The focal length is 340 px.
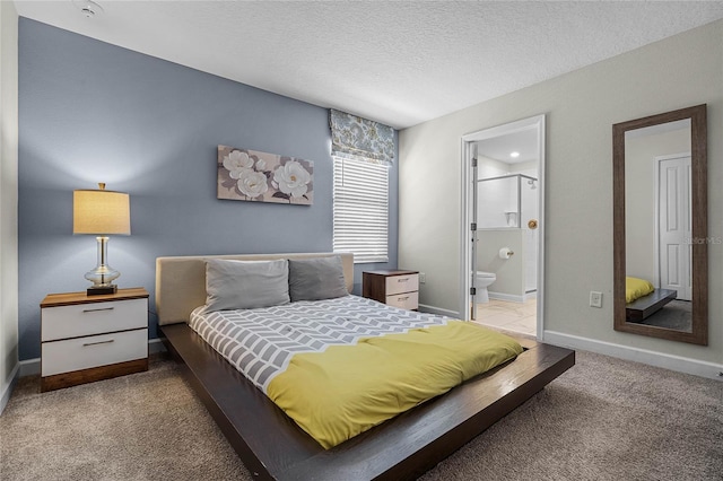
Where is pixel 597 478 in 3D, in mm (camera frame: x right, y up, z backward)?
(979, -989, -1397)

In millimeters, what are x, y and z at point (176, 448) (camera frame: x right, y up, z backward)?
(-860, -971, -1565)

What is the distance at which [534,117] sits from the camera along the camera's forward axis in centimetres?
339

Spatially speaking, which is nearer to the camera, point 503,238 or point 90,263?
point 90,263

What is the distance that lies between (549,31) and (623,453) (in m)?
2.74

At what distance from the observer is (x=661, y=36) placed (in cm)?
259

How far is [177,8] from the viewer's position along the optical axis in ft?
7.54

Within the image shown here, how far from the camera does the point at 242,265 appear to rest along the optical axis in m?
2.88

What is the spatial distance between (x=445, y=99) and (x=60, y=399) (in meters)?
4.13

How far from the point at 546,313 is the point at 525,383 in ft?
6.09

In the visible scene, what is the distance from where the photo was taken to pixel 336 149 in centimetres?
404

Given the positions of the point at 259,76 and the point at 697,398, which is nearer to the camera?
the point at 697,398

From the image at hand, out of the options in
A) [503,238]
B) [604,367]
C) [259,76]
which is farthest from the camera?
[503,238]

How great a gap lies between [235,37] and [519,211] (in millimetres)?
5136

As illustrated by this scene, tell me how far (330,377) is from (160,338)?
2.10 metres

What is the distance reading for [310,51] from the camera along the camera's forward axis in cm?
279

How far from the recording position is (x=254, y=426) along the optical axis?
1297 millimetres

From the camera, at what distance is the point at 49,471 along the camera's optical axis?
55.6 inches

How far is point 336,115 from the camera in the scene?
13.1 ft

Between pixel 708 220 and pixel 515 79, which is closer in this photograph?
pixel 708 220

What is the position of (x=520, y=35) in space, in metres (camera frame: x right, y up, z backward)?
(1.22, 1.57, -2.58)

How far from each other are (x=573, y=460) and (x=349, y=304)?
185cm

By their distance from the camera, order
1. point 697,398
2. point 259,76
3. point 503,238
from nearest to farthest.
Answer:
point 697,398
point 259,76
point 503,238
